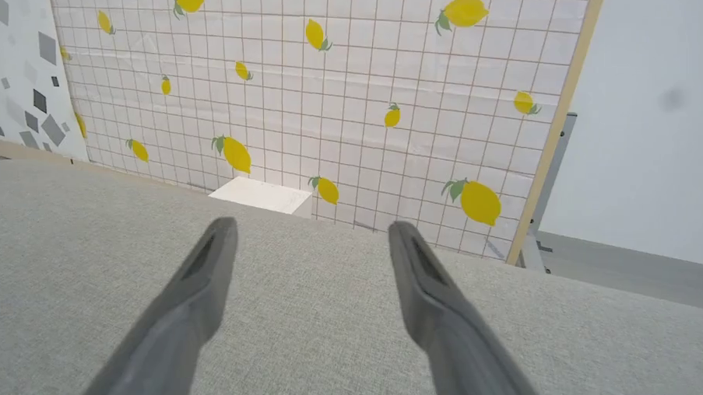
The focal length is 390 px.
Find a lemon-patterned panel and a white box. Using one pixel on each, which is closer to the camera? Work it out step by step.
Lemon-patterned panel: at (346, 74), depth ≈ 80.8 cm
White box: at (261, 195), depth ≈ 94.2 cm
Compare the depths: 80.8 < 94.2
Closer to the camera: lemon-patterned panel
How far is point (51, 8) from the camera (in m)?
1.06
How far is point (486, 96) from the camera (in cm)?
71.7
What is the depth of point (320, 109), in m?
0.86
